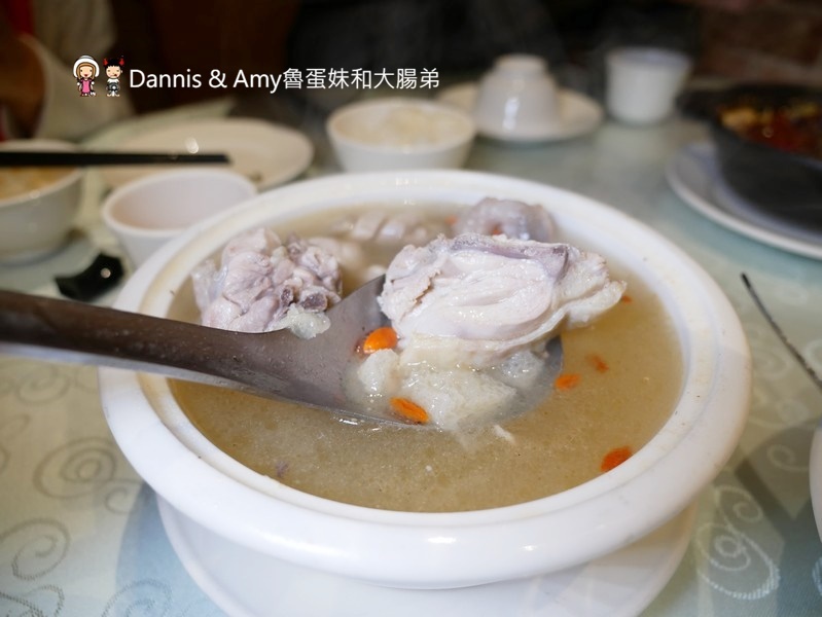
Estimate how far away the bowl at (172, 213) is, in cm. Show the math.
Edge pixels: (124, 252), (245, 177)
Actual size ~ 9.2 cm
Size in pixels = sqrt((245 - 124)**2 + (252 - 177)**2) = 142 px
Focal length ~ 570 px
Depth = focal length * actual size / size in pixels = 570 * 9.2 / 142 = 36.9 cm
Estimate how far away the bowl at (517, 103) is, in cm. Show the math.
Edge pixels: (473, 111), (560, 112)
Actual size ~ 8.9 cm
Size in pixels = sqrt((560 - 473)**2 + (112 - 111)**2) = 87 px
Depth = focal length * actual size / size in pixels = 570 * 8.9 / 87 = 58.3 cm
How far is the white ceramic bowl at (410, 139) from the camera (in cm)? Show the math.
Edge pixels: (328, 136), (476, 131)
Actual size ~ 11.9 cm
Size in pixels = sqrt((476 - 328)**2 + (136 - 131)**2) = 148 px
Depth = focal length * actual size / size in pixels = 570 * 11.9 / 148 = 45.8 cm
